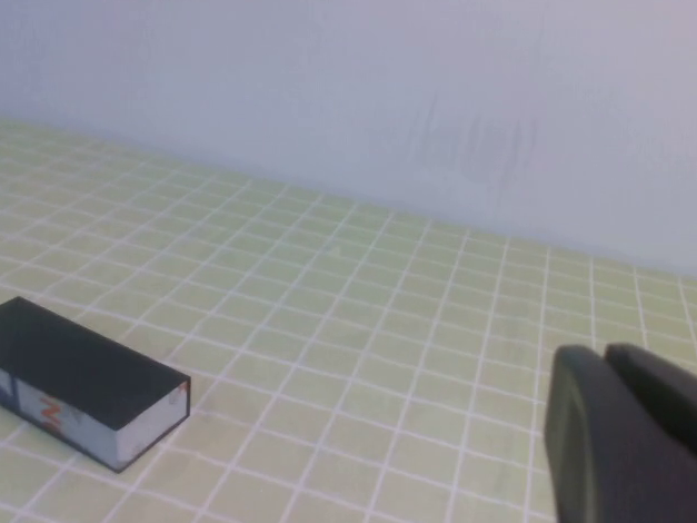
what is distance of the plain light wall at x=329, y=82 to the camera Answer: About 78.2 cm.
I need the actual distance from the plain light wall at x=329, y=82 to point x=196, y=260, not the on-screen one. Answer: About 26.7 cm.
Out of point x=200, y=368 and point x=196, y=260, which one is the farther away? Answer: Point x=196, y=260.
Could you estimate how far point x=674, y=52 is from the camera? Answer: About 66.6 cm.
does point x=549, y=144 sit further than 31 cm away from the lens
Return a boolean. Answer: True
